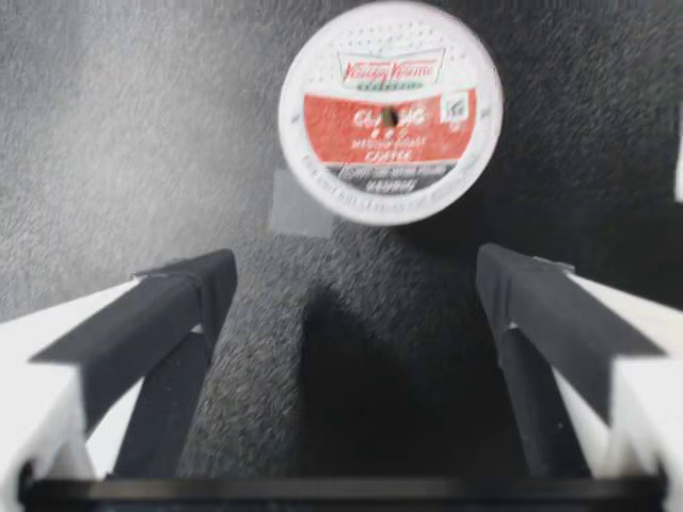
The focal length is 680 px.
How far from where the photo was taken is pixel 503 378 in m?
0.18

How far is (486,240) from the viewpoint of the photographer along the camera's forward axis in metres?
0.18

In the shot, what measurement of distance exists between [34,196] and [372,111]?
10.9cm

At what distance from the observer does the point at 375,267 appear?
188mm

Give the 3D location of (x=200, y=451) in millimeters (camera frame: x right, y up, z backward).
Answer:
(-38, -52, -189)

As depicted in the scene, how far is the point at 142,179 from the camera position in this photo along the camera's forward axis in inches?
7.72

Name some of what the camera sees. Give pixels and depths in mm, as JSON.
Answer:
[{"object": "capsule", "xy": [388, 111], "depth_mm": 152}]

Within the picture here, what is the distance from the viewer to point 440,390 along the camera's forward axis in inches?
7.21

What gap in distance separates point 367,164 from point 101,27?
0.10 meters

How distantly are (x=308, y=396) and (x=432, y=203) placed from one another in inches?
2.71

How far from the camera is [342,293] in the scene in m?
0.19

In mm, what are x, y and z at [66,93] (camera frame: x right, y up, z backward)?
(-80, 51, -200)

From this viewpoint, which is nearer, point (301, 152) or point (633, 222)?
point (301, 152)

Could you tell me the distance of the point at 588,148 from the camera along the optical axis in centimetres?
18.4

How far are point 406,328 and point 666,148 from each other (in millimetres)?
85

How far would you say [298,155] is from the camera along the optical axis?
15.2 centimetres

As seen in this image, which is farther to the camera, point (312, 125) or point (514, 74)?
point (514, 74)
